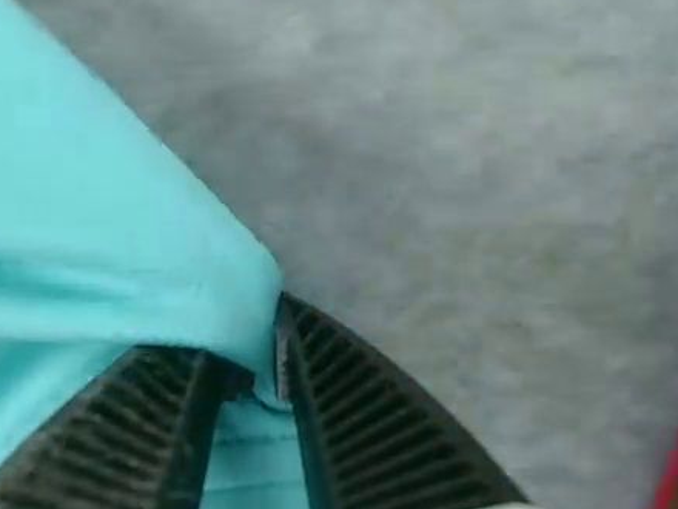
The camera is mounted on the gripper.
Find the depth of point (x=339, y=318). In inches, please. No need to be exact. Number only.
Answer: 7
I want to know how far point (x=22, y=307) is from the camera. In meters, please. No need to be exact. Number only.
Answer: 0.13
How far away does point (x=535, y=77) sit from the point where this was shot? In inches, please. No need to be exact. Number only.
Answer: 6
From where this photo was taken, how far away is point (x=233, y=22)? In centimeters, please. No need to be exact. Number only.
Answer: 15
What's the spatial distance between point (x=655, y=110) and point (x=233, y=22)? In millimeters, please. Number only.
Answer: 97
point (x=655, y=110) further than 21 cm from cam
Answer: no
